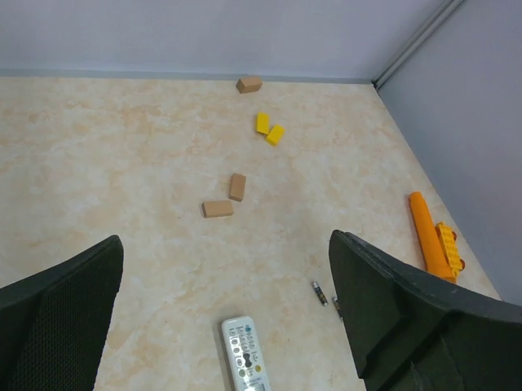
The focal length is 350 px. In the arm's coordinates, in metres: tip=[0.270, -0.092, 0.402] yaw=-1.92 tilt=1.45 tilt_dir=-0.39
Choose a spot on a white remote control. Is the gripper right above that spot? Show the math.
White remote control: pixel (247, 368)
Where the gripper would land: (133, 361)
Offset right in the image ≈ 0.152 m
Offset up in the image ≈ -0.005 m
Image right, in the arm's axes = (cos(yaw), sin(yaw)) = (cos(-1.92), sin(-1.92)) = (-0.342, -0.940)
Image up, in the arm's axes = (-sin(yaw), cos(yaw)) = (0.940, -0.342)
Move = offset right · image right + offset up · image up = 0.152 · (-0.342, -0.940) + (-0.005) · (0.940, -0.342) = (-0.057, -0.141) m
Goal = tip + move = (0.270, -0.092) + (-0.057, -0.141) = (0.213, -0.233) m
Distance to move = √((-0.057)² + (-0.141)²) = 0.152 m
Lined up (within 0.02 m)? 0.152 ≥ 0.02, so no
